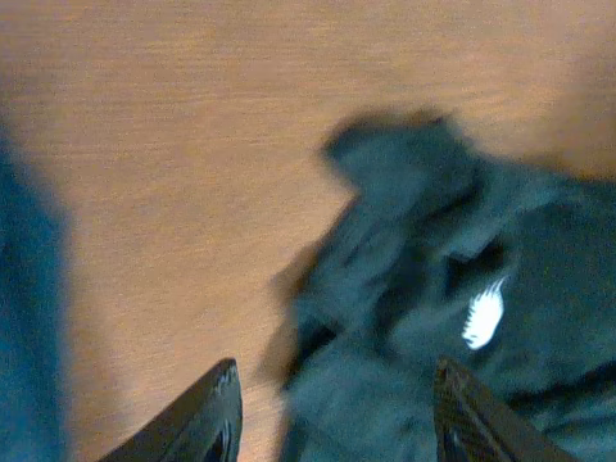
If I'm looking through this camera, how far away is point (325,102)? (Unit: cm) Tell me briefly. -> From where the picture was taken, point (325,102) is about 24.8 centimeters away.
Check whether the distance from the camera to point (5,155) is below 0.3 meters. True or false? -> True.
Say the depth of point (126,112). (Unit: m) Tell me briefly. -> Point (126,112) lies at roughly 0.222 meters from the camera.
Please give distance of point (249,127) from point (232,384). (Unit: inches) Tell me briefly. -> From point (249,127) to point (232,384) it is 6.9 inches.
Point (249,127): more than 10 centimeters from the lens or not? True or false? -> True.
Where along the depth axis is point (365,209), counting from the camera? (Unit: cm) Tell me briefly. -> In this image, the depth of point (365,209) is roughly 25.1 centimeters.
